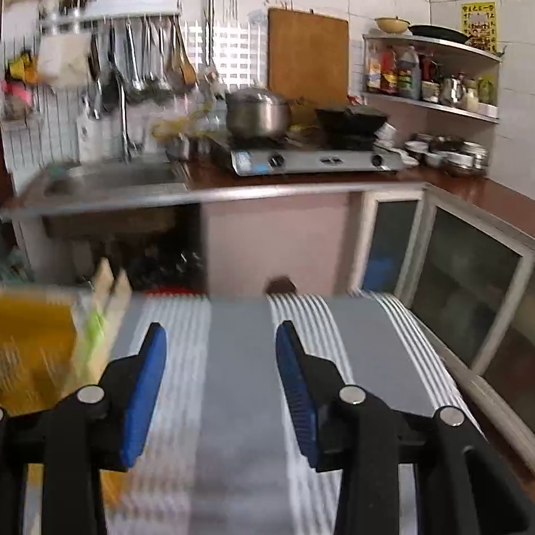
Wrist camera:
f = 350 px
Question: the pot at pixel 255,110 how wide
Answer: 0.222 m

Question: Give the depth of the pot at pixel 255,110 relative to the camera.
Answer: 1.113 m

